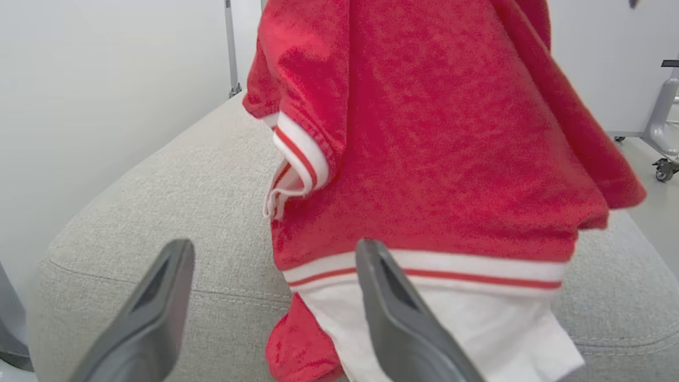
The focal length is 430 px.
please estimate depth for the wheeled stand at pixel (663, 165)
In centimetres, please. about 135 cm
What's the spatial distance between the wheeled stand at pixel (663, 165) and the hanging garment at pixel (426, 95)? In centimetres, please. about 147 cm
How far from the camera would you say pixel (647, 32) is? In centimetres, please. about 124 cm
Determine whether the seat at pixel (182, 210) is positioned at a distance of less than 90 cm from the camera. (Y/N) Y
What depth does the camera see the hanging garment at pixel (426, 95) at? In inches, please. about 8 in
